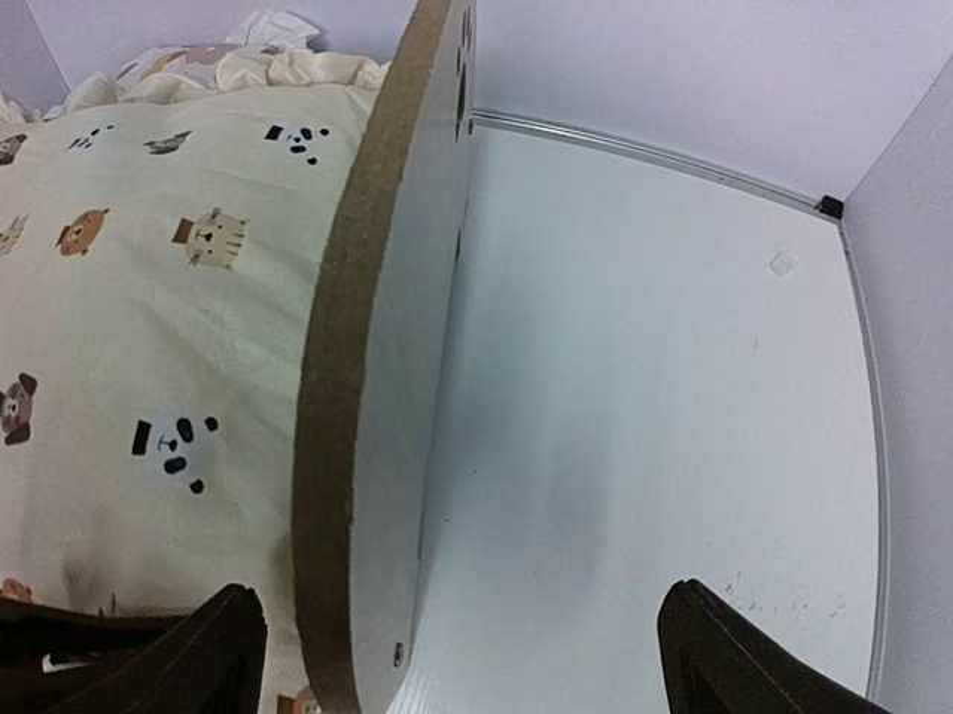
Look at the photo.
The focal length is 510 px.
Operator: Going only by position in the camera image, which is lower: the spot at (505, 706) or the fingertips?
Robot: the spot at (505, 706)
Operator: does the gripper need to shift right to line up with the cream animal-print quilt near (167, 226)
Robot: no
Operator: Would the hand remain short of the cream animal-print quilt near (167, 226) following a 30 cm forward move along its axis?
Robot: no
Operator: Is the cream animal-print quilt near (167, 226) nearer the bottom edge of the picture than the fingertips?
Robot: no
